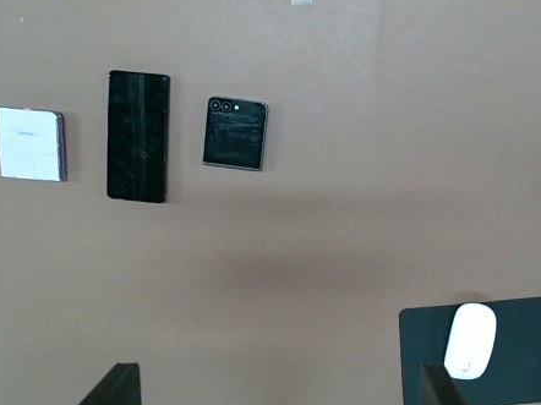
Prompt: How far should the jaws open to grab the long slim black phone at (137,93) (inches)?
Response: 2.8

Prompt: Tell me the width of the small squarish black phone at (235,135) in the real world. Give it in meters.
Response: 0.073

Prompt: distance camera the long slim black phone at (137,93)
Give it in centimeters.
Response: 56.5

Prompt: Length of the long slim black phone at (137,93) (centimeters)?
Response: 15.6

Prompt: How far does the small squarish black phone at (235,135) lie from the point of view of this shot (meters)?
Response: 0.580

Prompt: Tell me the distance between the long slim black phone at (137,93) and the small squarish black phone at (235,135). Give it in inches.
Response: 4.9

